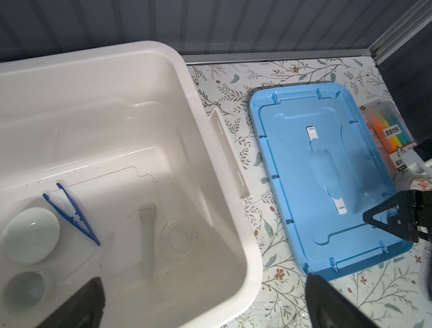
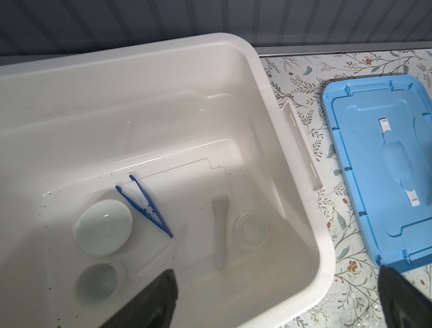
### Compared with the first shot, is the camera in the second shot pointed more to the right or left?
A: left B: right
A

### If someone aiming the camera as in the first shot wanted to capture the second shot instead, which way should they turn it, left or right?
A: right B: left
B

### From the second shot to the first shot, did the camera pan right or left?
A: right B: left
A

